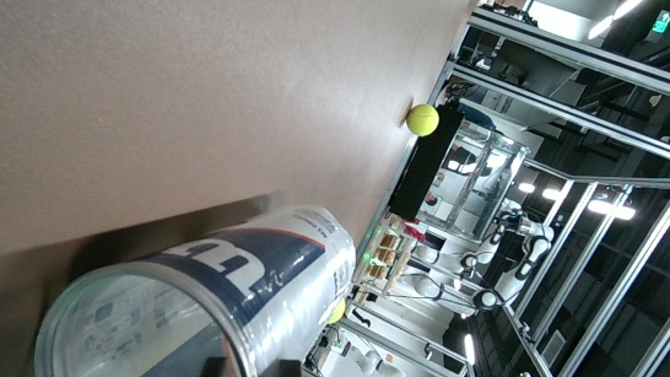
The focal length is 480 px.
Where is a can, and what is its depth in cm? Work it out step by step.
Pixel: (248, 292)
Edge pixels: (107, 268), (276, 375)
Apparent size = sqrt((276 - 107)^2 + (375 - 268)^2) = 200 px
Actual size: about 6.2 cm
Depth = focal length * actual size / apparent size = 480 * 6.2 / 200 = 14.9 cm
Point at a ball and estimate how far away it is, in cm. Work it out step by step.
Pixel: (422, 117)
Edge pixels: (412, 131), (434, 108)
Apparent size = sqrt((434 - 412)^2 + (131 - 108)^2) = 32 px
Actual size: about 6.4 cm
Depth = focal length * actual size / apparent size = 480 * 6.4 / 32 = 96.0 cm
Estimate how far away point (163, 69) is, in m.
0.147
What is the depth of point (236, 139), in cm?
22.4
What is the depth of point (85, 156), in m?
0.132
